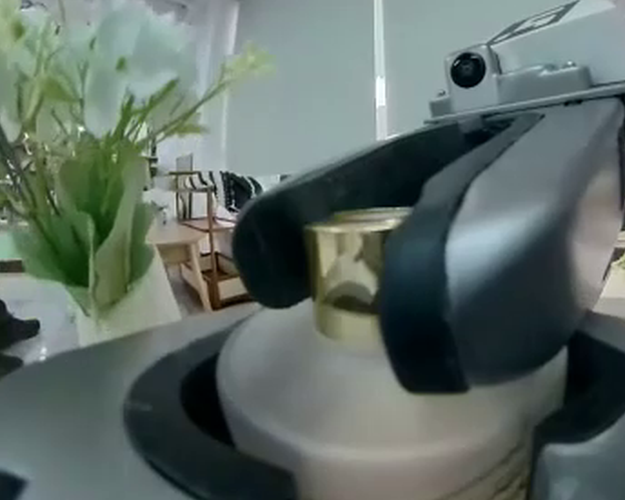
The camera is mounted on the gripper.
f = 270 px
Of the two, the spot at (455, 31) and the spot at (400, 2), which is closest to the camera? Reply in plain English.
Measured from the camera, the closer of the spot at (455, 31) and the spot at (400, 2) is the spot at (455, 31).

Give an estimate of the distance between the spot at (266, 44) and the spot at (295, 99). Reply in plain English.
The distance from the spot at (266, 44) to the spot at (295, 99) is 0.70m.

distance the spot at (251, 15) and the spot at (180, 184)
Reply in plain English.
Between the spot at (251, 15) and the spot at (180, 184), the distance is 1.58m.

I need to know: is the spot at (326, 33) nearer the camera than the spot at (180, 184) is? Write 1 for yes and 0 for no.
1

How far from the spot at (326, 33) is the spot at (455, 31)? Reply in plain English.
The distance of the spot at (455, 31) from the spot at (326, 33) is about 0.83m.

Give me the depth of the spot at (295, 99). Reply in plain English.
The estimated depth of the spot at (295, 99) from the camera is 1.54m.

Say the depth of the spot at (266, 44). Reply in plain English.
The estimated depth of the spot at (266, 44) from the camera is 1.74m.

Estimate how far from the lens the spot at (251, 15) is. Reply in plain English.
Measured from the camera, the spot at (251, 15) is 1.89m away.

